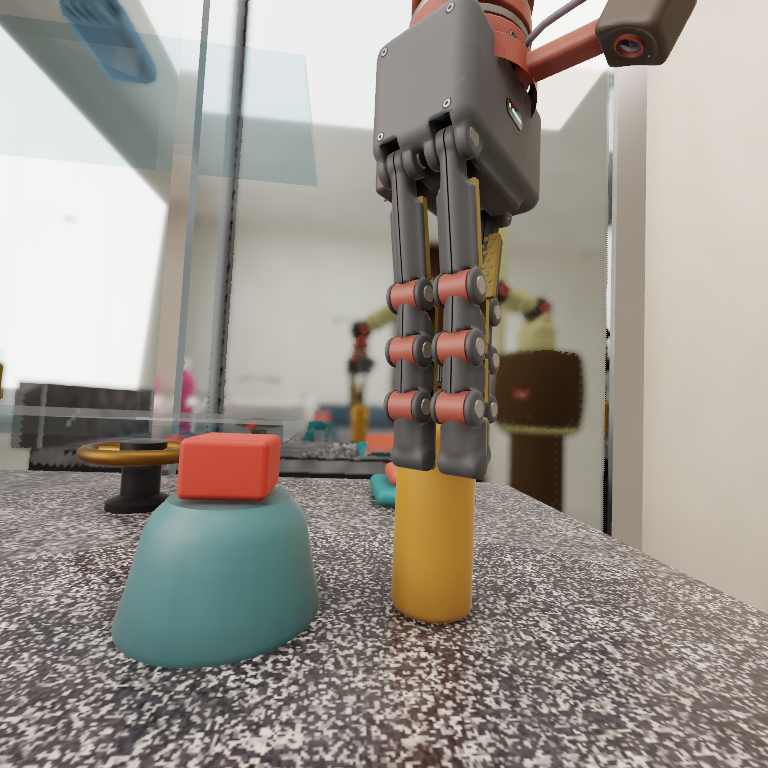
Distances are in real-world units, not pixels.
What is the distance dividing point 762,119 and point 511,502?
1223 millimetres

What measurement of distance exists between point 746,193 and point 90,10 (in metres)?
1.527

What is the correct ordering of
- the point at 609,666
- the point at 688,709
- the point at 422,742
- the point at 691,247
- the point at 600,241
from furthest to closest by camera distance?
1. the point at 691,247
2. the point at 600,241
3. the point at 609,666
4. the point at 688,709
5. the point at 422,742

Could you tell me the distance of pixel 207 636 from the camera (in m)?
0.192

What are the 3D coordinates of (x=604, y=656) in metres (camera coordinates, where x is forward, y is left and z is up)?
(0.212, -0.118, -0.146)

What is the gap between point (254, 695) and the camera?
0.567ft

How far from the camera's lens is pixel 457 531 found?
0.783ft

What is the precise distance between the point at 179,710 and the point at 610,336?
956mm

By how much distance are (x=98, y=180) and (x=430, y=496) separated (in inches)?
36.56

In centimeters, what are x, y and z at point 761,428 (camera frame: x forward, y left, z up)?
(95.9, -91.3, -10.8)

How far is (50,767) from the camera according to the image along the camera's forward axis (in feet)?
0.445

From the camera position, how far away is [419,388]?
0.183m

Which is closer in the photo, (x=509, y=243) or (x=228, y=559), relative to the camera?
(x=228, y=559)

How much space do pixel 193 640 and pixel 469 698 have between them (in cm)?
13.2

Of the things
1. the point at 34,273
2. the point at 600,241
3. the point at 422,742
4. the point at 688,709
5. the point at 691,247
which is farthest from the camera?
the point at 691,247

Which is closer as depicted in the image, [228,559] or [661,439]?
[228,559]

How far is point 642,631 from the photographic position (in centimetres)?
23.9

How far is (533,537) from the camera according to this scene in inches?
16.07

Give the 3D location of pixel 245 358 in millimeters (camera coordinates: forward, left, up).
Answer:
(794, 277, 51)

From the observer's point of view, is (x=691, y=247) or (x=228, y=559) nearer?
(x=228, y=559)

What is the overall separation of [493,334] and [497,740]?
76.3 centimetres

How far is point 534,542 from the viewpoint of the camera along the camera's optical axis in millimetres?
393

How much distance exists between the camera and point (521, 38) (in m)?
0.181
